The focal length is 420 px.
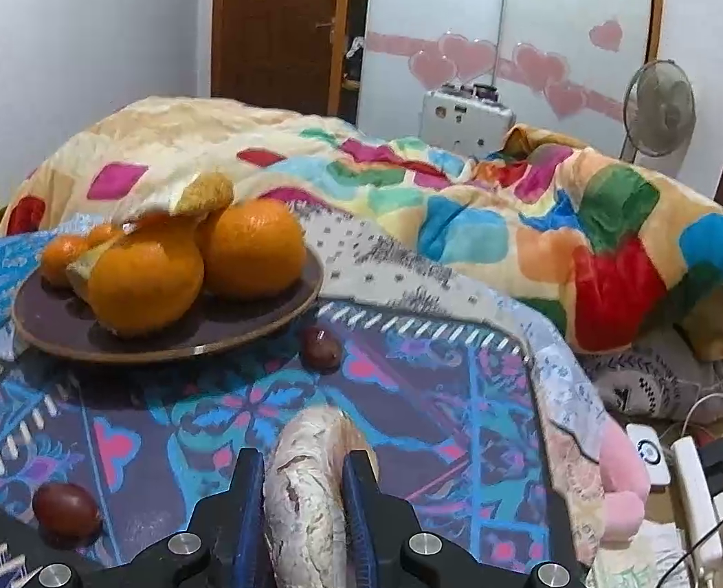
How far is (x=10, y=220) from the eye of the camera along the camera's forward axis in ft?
1.865

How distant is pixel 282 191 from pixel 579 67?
76.51 inches

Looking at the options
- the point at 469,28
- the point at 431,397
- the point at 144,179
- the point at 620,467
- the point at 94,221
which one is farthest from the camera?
the point at 469,28

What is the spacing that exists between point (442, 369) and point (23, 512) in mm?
209

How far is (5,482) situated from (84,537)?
0.051 m

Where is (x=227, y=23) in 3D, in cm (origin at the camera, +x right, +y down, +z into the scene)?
(-77.1, -180.4, 226.4)

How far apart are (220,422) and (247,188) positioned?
37.5cm

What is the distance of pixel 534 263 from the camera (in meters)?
0.498

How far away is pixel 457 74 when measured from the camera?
1808mm

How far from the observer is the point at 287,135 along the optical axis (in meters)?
0.812

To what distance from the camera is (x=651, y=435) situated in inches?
18.31

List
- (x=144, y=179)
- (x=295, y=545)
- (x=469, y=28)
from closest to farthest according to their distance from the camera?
(x=295, y=545)
(x=144, y=179)
(x=469, y=28)

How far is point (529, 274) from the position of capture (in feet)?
1.604

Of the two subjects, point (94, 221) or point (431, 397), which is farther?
point (94, 221)

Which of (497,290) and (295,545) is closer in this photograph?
(295,545)

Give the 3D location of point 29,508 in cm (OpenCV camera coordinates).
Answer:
(-12.3, 7.7, 10.8)

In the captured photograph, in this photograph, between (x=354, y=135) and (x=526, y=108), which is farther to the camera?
(x=526, y=108)

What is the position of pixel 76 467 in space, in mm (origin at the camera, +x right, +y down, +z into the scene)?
(-112, 66, 131)

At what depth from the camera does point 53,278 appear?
220 millimetres

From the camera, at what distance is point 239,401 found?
0.596 ft

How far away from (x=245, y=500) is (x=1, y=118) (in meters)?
1.673

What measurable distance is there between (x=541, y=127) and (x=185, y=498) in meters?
2.153

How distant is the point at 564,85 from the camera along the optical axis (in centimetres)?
171.9
